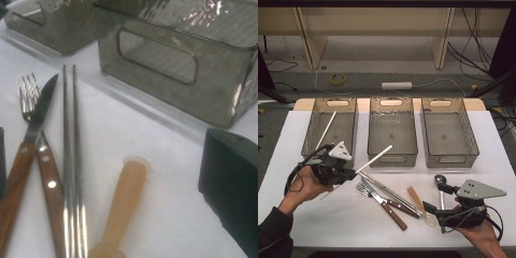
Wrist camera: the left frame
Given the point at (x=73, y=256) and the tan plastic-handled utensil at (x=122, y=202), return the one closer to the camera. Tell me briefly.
The point at (x=73, y=256) is nearer the lens.
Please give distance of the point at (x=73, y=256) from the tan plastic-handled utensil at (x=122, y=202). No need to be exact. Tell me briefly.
Best guess: 5 cm.
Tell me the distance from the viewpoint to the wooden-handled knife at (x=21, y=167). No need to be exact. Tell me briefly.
That's 22 cm.
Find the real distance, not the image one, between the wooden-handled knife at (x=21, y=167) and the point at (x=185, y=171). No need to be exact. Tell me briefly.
Looks like 12 cm.
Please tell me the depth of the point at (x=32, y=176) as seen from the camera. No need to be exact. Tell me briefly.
It's about 23 cm away.
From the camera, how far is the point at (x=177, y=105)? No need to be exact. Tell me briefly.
28 cm from the camera.
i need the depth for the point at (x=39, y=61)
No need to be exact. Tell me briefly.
Somewhere near 36 cm.
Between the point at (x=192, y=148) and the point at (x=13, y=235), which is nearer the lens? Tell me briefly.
The point at (x=13, y=235) is nearer.
